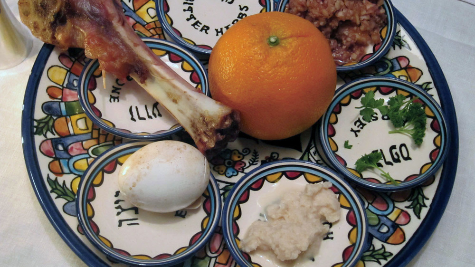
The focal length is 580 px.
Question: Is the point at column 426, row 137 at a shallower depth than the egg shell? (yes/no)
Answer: No.

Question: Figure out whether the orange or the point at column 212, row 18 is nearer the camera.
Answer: The orange.

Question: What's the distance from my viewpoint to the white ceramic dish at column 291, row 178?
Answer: About 38.3 centimetres.

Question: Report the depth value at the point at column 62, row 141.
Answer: About 39.0 centimetres.

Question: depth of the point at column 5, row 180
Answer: About 38.6 centimetres.

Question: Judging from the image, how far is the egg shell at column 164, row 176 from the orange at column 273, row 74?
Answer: About 9.1 centimetres.

